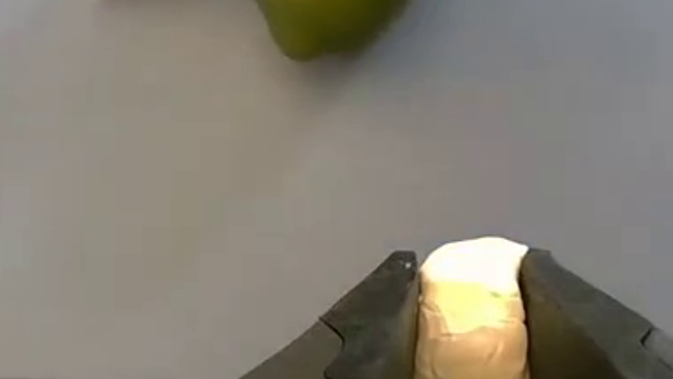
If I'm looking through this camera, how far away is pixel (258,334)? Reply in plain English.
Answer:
Estimated at 16 centimeters.
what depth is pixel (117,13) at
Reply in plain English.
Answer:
Depth: 18 centimeters.
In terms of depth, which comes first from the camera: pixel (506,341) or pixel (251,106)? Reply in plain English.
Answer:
Pixel (506,341).
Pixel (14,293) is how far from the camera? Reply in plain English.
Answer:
Roughly 17 centimeters.
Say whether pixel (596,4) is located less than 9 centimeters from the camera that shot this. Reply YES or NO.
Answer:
NO
